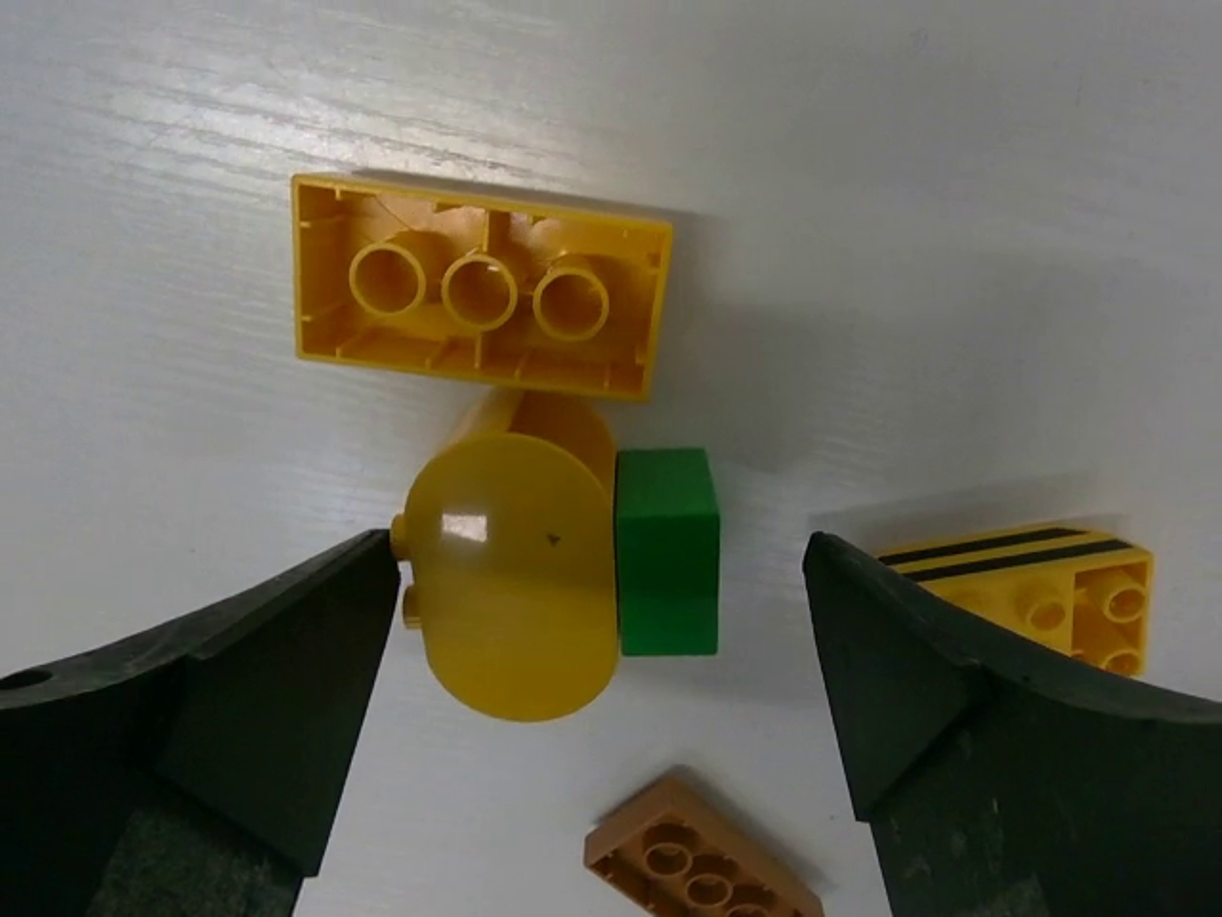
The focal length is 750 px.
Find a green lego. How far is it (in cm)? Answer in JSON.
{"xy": [669, 520], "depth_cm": 13.3}
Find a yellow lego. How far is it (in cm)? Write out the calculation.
Position in the image: (516, 295)
Opposite edges: (296, 262), (659, 315)
Apparent size = √((659 - 296)² + (315 - 262)²) = 367 px
Real size ≈ 6.2 cm
Depth = focal length × real size / apparent size = 750 × 6.2 / 367 = 12.7 cm
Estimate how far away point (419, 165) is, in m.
0.142
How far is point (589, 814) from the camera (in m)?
0.204
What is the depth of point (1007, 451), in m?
0.163
